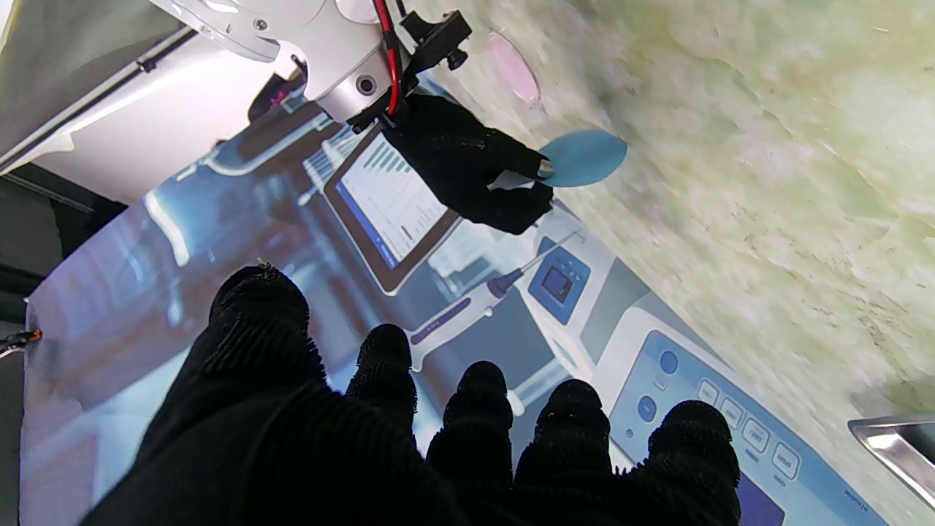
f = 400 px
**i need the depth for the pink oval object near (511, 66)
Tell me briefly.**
17.3 inches.

